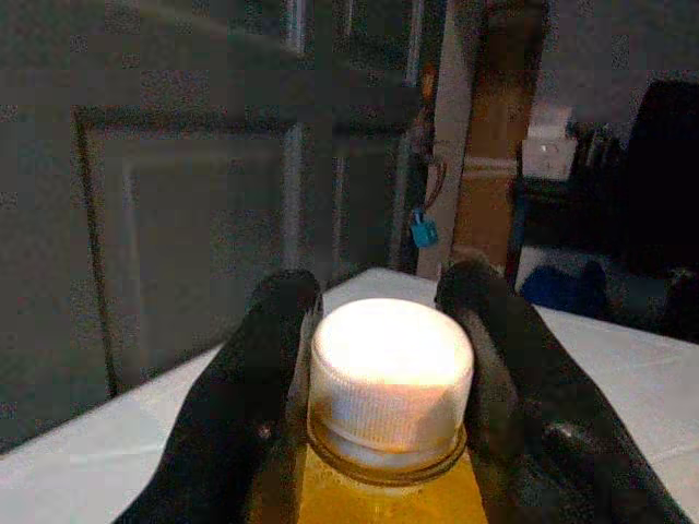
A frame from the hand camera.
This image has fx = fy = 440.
Input: How far from the camera would you say the surface at (x=319, y=238) is?
Output: About 62.4cm from the camera.
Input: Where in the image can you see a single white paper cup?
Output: The camera can't see the single white paper cup from here.
Input: Locate a white cap and estimate the distance from the camera (centimetres).
Output: (x=390, y=366), 6.8cm
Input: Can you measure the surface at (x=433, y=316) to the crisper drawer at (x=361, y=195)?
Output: This image doesn't seem to have a crisper drawer in it.
